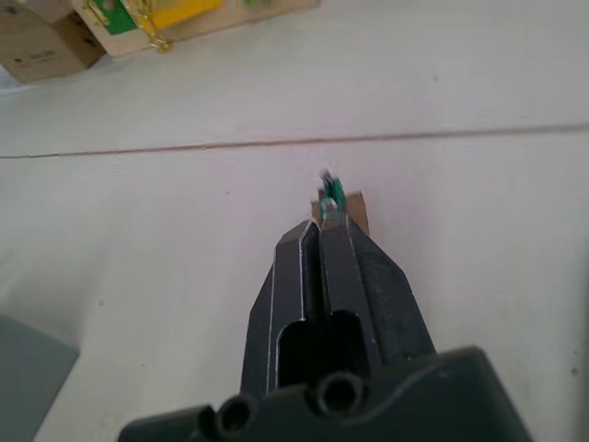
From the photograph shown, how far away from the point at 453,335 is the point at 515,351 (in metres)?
0.02

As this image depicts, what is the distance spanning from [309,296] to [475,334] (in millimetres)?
84

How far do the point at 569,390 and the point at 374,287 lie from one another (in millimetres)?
94

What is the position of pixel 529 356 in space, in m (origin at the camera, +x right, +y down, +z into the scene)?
(0.078, 0.046, 0.117)

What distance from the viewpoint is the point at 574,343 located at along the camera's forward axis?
0.12 m

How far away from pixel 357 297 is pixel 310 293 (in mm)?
10

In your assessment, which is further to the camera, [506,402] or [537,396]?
[537,396]

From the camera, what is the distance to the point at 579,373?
113 millimetres

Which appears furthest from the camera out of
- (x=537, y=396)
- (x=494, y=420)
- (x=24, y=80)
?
(x=24, y=80)

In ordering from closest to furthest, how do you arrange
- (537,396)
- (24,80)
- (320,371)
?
(320,371) < (537,396) < (24,80)

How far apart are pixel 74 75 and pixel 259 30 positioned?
0.30 m

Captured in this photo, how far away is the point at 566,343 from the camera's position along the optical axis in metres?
0.12

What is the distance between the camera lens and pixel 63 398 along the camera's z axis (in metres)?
0.16

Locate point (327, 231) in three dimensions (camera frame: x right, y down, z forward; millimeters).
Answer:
(8, 3, 80)

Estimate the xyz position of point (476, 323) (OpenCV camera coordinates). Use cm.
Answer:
(6.4, 3.7, 12.5)

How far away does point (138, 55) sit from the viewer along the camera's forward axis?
16.78 inches

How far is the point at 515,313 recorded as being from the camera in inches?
4.97

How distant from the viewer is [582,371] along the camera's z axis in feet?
0.37

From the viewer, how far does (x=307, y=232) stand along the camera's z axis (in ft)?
0.28

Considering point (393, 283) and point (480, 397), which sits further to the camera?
point (393, 283)

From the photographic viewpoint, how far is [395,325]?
0.195ft

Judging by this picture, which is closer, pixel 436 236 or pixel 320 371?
pixel 320 371

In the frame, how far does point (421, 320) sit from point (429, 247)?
0.293ft
